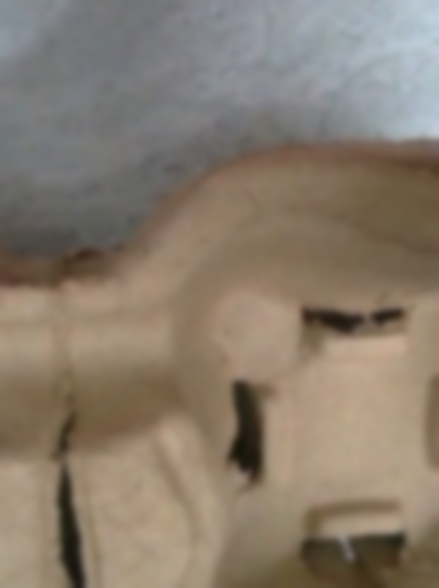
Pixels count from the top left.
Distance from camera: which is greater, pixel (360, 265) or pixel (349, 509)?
Pixel (349, 509).

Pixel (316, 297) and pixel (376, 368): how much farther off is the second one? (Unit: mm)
34 millimetres.

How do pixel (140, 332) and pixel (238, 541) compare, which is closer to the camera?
Pixel (140, 332).

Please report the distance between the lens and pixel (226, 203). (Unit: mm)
92 millimetres.

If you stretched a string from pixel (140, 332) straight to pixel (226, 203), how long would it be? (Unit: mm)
22 millimetres.

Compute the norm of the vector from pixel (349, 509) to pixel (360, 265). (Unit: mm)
64 millimetres.

